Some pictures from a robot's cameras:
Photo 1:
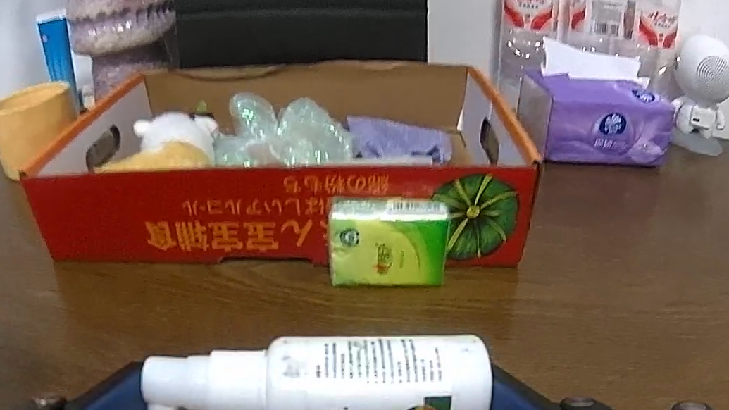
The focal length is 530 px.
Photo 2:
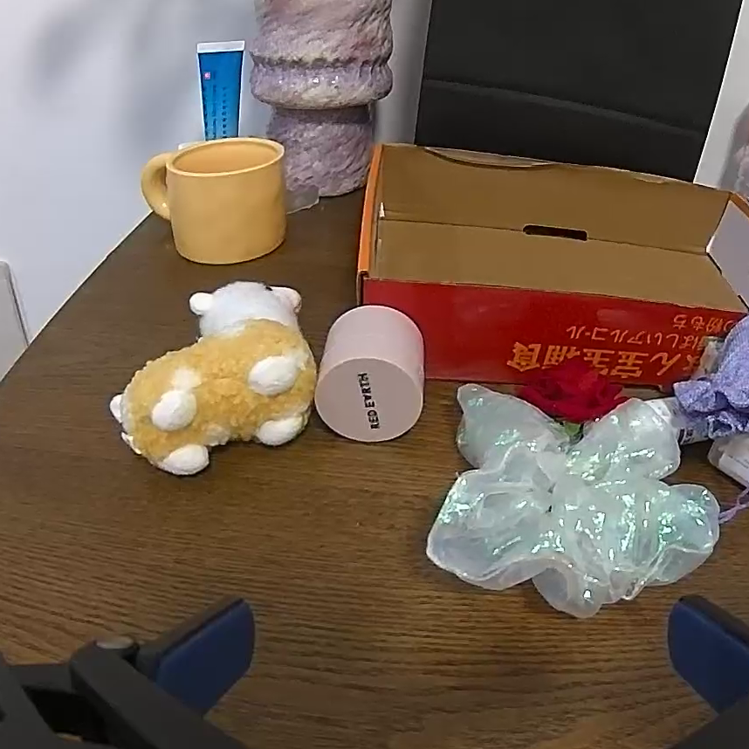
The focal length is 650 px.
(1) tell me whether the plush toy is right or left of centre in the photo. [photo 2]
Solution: left
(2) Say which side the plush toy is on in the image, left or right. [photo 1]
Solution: left
